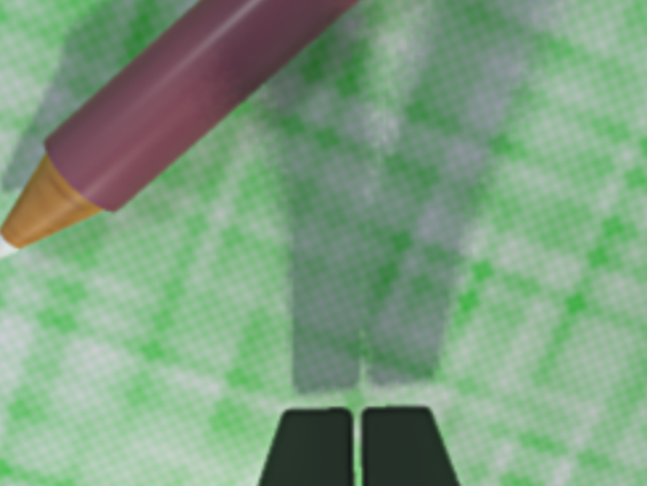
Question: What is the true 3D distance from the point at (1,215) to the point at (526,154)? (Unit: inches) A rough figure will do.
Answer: 3

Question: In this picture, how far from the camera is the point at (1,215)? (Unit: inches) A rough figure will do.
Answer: 4

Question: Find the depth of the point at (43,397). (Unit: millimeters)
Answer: 111

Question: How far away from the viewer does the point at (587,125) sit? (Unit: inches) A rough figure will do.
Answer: 4

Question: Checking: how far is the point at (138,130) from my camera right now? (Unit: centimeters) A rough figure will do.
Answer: 9

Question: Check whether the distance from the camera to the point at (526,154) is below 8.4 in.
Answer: Yes

